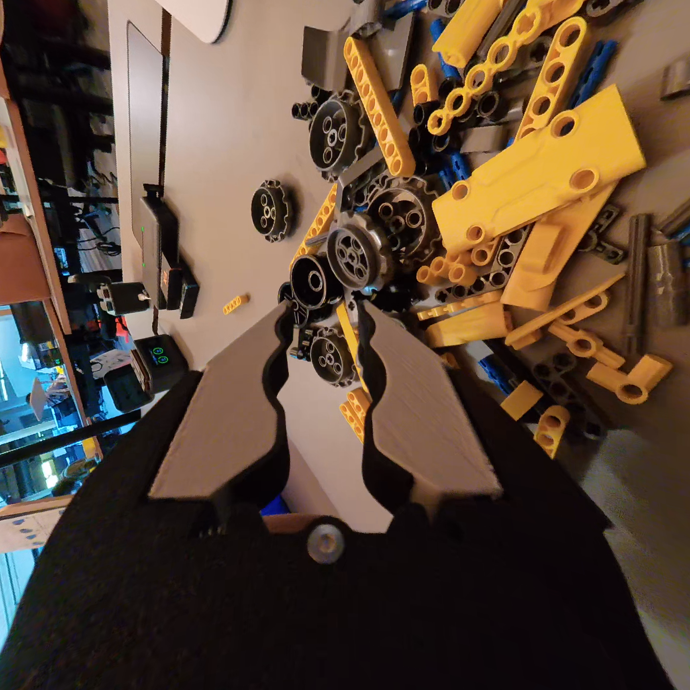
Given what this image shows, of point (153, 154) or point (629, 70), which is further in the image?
point (153, 154)

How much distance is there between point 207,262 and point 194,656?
1.084 ft

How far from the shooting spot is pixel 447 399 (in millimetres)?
86

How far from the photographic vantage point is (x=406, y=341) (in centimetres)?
10.8

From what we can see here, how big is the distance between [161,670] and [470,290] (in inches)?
5.47

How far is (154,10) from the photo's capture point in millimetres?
273

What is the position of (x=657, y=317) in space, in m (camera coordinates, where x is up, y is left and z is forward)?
(0.008, -0.095, 0.103)

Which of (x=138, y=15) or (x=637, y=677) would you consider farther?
(x=138, y=15)

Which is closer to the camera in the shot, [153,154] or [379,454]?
[379,454]

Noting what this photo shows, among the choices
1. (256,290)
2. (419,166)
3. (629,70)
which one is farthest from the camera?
(256,290)

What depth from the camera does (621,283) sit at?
0.358 ft

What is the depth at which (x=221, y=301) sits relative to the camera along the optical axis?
1.046ft

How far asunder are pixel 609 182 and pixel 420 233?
68 millimetres

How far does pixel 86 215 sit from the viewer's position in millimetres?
3414

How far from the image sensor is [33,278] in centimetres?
169.1

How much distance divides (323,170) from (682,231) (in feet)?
0.450

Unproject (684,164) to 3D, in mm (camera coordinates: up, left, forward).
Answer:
(50, -94, 94)

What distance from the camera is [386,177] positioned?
5.95 inches

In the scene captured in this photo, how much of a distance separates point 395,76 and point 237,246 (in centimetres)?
18.2

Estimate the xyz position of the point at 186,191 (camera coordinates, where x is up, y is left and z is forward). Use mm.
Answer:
(155, 160, 315)

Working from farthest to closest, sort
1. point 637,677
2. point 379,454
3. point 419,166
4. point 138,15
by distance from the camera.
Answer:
point 138,15
point 419,166
point 379,454
point 637,677

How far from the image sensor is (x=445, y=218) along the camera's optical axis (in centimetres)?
12.3

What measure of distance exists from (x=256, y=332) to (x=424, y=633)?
8.8cm
